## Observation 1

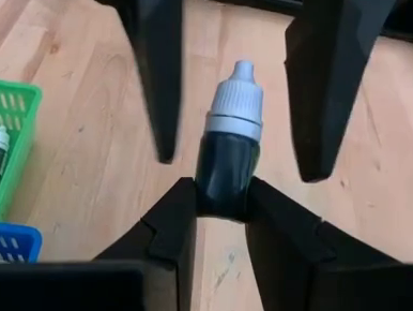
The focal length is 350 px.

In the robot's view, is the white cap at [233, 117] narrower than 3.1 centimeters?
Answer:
yep
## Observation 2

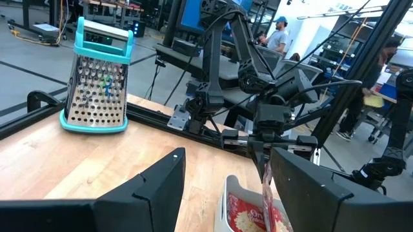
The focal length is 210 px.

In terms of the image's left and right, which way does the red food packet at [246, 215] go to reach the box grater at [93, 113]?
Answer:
left
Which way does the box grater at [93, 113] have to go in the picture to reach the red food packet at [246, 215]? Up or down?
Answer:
down
